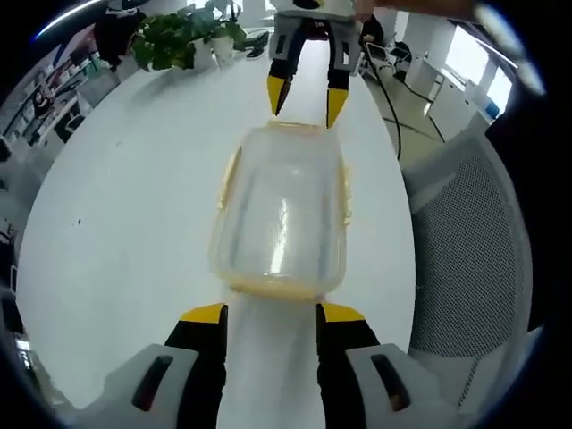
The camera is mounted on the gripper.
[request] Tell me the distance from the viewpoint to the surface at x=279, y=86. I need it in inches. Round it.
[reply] 7 inches.
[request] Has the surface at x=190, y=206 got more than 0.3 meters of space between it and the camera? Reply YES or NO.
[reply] NO.
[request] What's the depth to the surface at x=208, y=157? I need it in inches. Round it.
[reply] 11 inches.
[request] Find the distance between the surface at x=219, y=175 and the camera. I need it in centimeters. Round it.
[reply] 26 centimeters.
